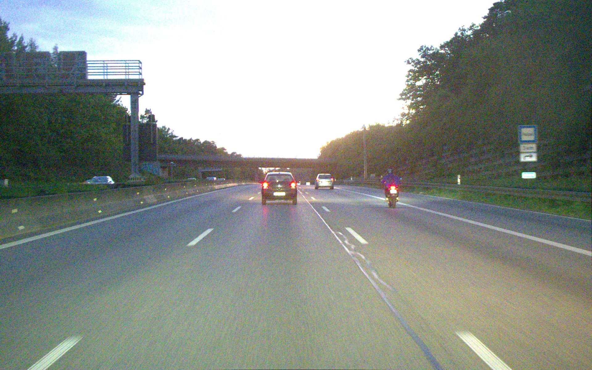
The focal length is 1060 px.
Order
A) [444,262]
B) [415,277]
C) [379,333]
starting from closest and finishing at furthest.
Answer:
[379,333] < [415,277] < [444,262]

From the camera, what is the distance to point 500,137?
231 ft

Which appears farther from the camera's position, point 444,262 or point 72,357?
point 444,262

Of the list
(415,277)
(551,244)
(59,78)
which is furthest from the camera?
(59,78)

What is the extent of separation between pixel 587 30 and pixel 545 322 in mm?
44666

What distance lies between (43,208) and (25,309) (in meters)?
15.9

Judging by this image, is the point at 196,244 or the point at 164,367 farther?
the point at 196,244

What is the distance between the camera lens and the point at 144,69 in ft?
182

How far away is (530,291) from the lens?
13.0m

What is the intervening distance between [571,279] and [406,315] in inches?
173

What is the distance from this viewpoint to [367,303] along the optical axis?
1184 cm

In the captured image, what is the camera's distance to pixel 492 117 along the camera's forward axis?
7785 centimetres

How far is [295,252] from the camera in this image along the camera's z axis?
18.9m

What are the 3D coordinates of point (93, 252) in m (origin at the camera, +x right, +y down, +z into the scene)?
(-3.57, 1.26, 18.81)

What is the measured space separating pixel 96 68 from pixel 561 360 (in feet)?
165

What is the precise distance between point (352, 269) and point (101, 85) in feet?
138

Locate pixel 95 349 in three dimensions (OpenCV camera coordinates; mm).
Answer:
(-1650, 1389, 8794)

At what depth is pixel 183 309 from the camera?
11.3 meters

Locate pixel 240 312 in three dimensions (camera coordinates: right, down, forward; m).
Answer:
(-0.56, 1.36, 11.04)

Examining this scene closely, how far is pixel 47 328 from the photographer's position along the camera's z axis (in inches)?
391

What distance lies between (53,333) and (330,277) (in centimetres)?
553

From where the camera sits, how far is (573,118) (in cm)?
5198

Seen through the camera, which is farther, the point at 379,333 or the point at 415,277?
the point at 415,277
